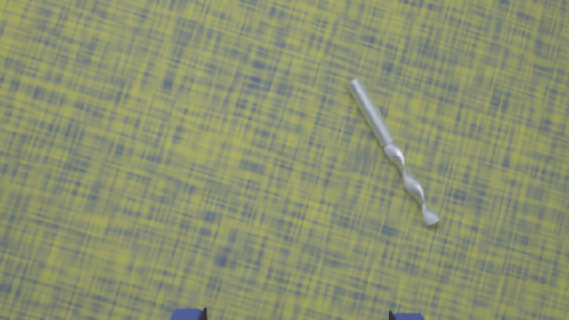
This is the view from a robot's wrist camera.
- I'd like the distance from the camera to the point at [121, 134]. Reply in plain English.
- The point at [121, 134] sits about 26.6 centimeters away.
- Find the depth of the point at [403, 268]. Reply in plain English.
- Roughly 27.2 centimeters.
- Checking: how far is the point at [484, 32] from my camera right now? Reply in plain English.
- I'd estimate 28.8 centimeters.
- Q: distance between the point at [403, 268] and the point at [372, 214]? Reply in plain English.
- Roughly 4.1 centimeters.
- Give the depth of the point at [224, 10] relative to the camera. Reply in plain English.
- Maybe 27.7 centimeters.
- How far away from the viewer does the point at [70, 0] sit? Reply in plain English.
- Close to 27.0 centimeters.
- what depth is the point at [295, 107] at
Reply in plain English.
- Depth: 27.5 centimeters.
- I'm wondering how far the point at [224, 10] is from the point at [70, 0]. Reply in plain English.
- Somewhere around 10.2 centimeters.
